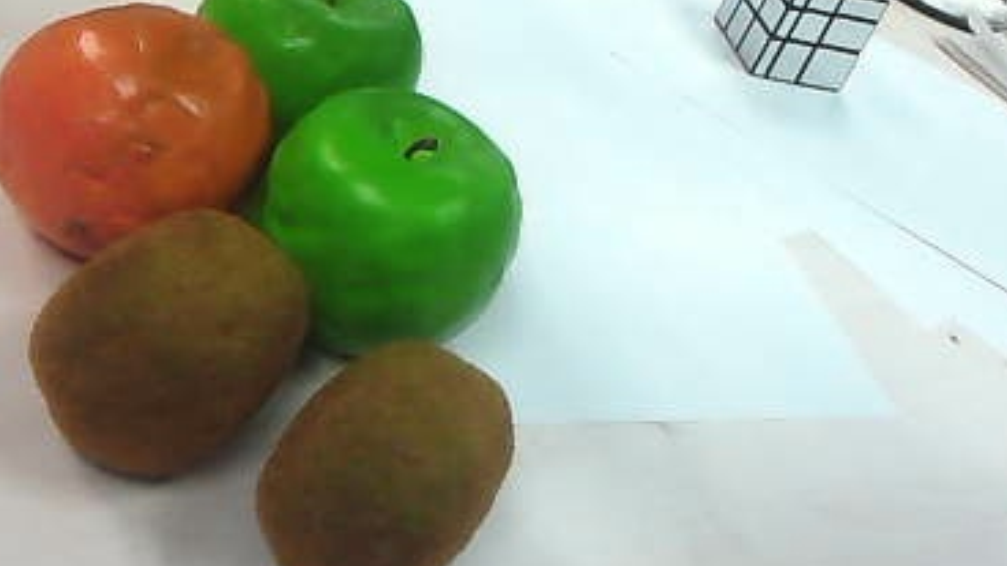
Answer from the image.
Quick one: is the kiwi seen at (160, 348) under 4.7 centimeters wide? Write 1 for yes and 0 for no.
0
